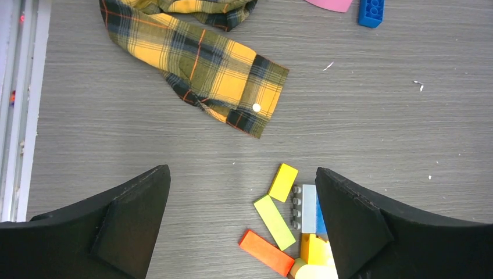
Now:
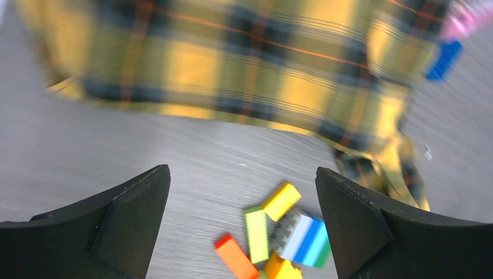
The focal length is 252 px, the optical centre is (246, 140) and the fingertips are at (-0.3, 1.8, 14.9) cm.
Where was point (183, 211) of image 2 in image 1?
[198, 220]
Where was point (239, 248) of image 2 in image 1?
[265, 241]
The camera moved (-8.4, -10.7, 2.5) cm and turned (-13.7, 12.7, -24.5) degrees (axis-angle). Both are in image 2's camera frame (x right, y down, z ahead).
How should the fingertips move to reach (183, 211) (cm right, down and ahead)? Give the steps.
Same point in image 1: (198, 220)
Lens distortion: small
With the camera's turn undone = (198, 220) rotated by (13.7, -12.7, 24.5) degrees = (123, 122)
Shift in y = 122 - 211 = -89 px
Pixels from centre = 122 - 140 = -18 px
Depth = (focal length × move down - pixels from centre × move ahead) / shift = (252 × (-10.7) - (-18) × 2.5) / (-89) = (-2696.4 - (-45)) / (-89) = -2651.4 / (-89) = 29.8 cm
Right of the camera = (x - centre x) × depth / focal length = (183 - 246) × 29.8 / 252 = -7.5 cm
Down from the camera = (y - centre y) × depth / focal length = (211 - 140) × 29.8 / 252 = 8.4 cm
Offset = (right, down, depth) - fingertips = (-7.5, 8.4, 29.8) - (-0.3, 1.8, 14.9) = (-7.2, 6.6, 14.9) cm
Is that point where the fingertips would close? no
